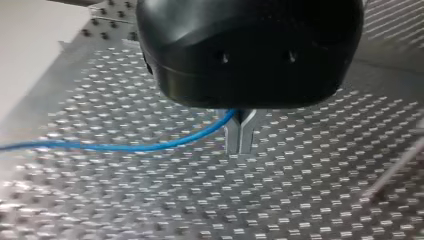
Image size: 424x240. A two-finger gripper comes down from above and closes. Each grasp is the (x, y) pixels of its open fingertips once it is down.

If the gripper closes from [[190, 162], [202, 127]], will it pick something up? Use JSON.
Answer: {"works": true}

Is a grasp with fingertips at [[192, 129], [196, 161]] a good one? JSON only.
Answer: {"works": true}

